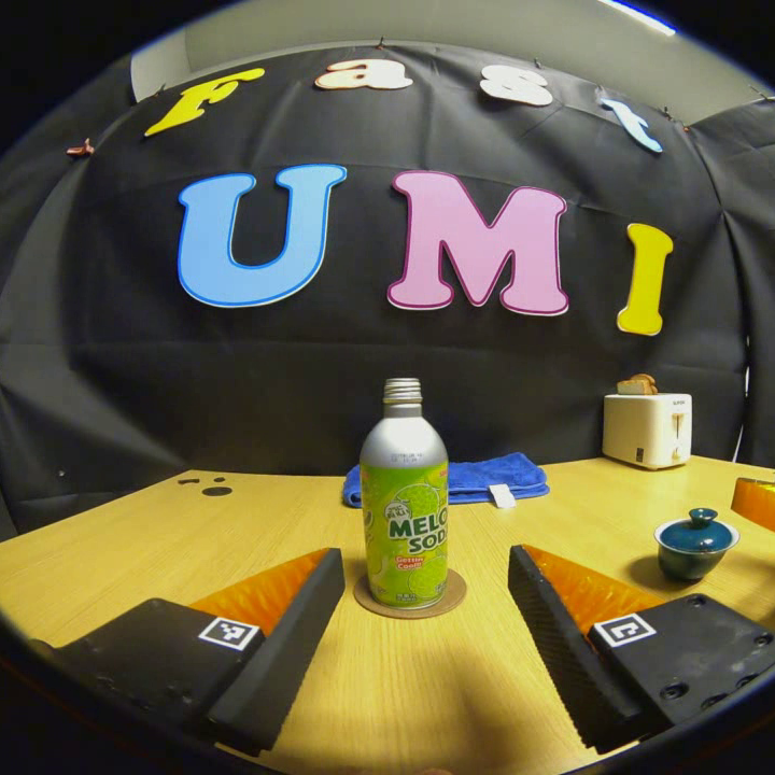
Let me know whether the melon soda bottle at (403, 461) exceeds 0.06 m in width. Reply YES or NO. NO
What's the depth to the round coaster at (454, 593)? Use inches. Estimated at 8.5 in.
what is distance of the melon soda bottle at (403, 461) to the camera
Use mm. It's about 187 mm away.
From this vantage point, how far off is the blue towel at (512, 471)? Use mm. 515 mm, roughly.
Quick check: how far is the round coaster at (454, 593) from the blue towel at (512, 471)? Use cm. Around 32.0 cm, point to point.
